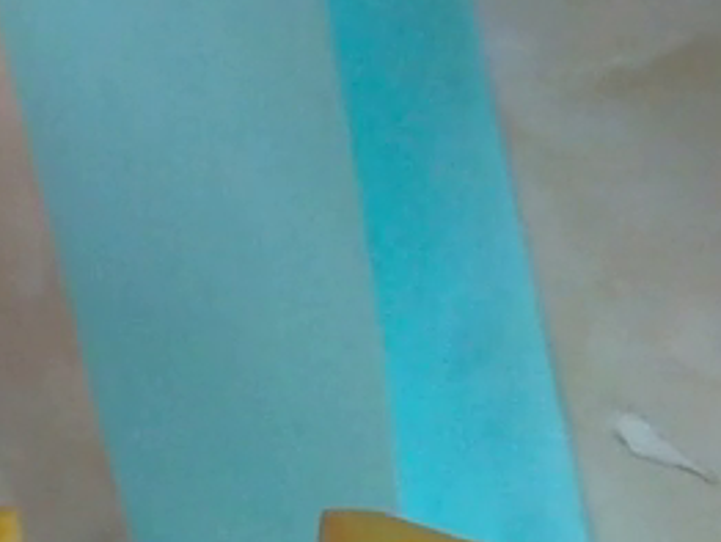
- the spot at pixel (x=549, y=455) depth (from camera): 15.1 cm
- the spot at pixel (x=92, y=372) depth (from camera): 20.9 cm
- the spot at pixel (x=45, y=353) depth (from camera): 21.7 cm
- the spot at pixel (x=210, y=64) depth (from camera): 16.5 cm
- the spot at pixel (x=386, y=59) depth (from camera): 14.6 cm
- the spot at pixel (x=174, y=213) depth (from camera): 18.1 cm
